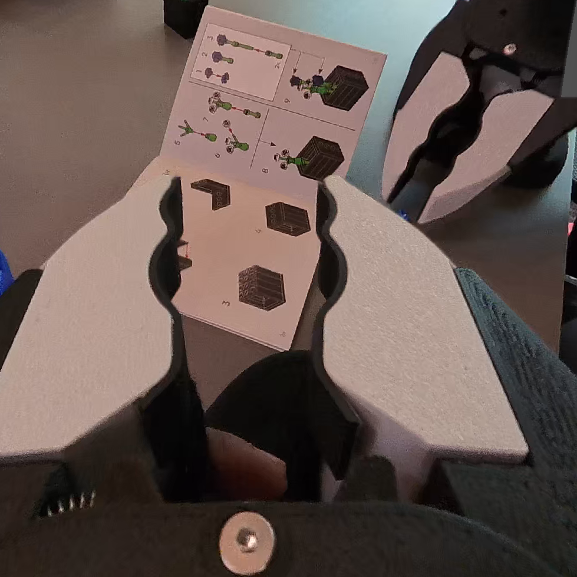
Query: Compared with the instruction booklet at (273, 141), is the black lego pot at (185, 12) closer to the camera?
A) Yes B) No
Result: B) No
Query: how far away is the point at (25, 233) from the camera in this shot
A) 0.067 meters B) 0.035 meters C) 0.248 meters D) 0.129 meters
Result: C) 0.248 meters
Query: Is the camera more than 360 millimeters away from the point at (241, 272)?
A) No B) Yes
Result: A) No
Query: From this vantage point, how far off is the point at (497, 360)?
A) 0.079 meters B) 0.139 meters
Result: A) 0.079 meters
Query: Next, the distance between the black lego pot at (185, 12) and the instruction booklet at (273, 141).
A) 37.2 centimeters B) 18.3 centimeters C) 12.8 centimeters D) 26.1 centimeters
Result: B) 18.3 centimeters
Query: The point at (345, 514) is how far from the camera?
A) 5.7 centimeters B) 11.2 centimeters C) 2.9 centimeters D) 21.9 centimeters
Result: A) 5.7 centimeters
